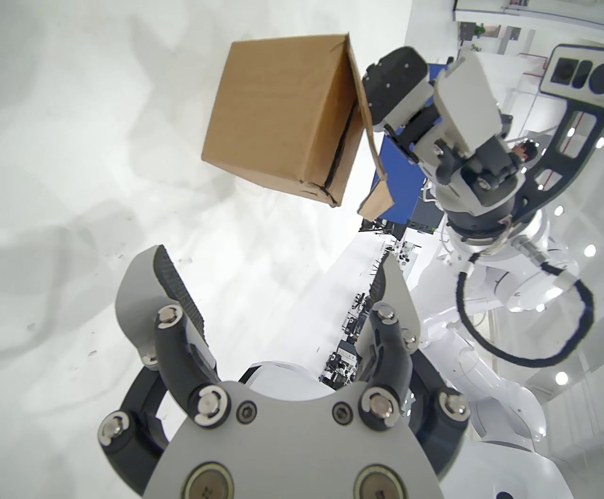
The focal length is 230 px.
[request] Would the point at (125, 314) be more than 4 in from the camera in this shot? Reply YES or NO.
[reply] NO
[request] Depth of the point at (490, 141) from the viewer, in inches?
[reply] about 5.1 in
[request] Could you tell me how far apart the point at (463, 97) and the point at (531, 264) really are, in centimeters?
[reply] about 17.1 cm
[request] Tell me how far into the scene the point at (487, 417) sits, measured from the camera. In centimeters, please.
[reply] about 44.4 cm
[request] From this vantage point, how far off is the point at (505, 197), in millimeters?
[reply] about 147 mm
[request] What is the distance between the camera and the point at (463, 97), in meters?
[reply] about 0.115 m
